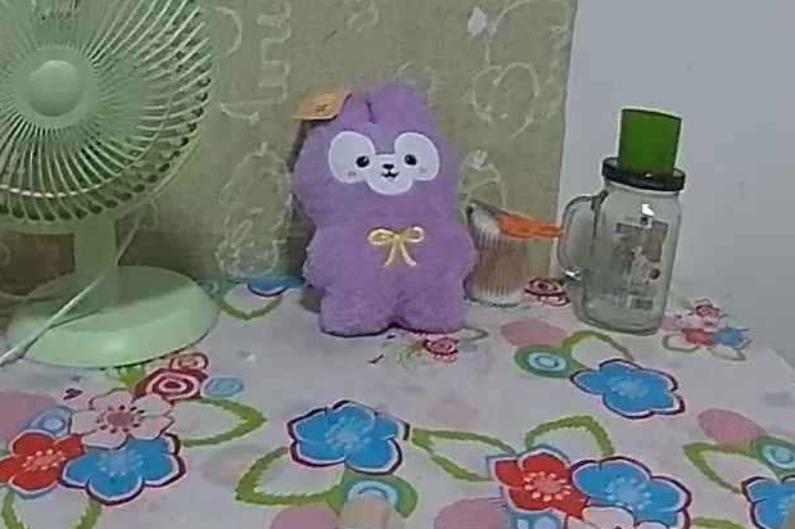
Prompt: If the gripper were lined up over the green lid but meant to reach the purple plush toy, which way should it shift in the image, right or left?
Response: left

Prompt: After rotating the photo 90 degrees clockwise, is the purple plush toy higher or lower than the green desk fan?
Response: lower

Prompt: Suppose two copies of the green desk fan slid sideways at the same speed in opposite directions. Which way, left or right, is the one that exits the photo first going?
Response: left

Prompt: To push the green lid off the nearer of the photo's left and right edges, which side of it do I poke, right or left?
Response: left

